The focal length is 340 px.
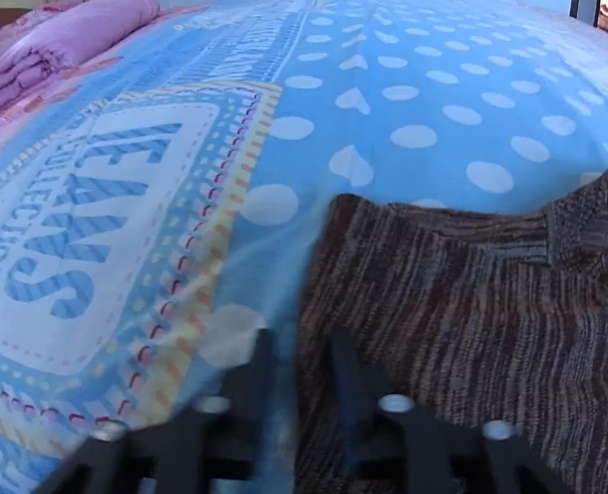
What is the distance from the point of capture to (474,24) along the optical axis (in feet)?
1.36

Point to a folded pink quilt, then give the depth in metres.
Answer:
(45,51), 0.467 metres

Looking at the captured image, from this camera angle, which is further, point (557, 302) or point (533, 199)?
point (533, 199)

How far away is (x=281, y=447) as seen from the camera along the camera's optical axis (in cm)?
10.0

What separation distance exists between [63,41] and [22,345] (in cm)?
70.3

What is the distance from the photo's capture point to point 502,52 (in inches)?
12.60

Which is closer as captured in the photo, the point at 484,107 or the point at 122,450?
the point at 122,450

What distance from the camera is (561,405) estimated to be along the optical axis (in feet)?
0.30

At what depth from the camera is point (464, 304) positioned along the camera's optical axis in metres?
0.12

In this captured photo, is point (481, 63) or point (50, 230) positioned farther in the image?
point (481, 63)

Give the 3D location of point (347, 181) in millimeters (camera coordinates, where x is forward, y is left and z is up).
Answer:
(183, -24, 36)

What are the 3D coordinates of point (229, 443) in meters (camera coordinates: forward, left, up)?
(0.069, 0.017, -0.046)

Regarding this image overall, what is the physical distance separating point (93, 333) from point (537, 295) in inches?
7.84

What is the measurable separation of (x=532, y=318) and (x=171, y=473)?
13.5 centimetres

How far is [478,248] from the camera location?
0.463 ft

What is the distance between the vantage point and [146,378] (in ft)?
0.39

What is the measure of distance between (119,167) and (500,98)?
1.035 feet

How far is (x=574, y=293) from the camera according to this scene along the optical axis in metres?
0.12

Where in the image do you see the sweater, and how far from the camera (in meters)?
[531,347], 0.107 meters
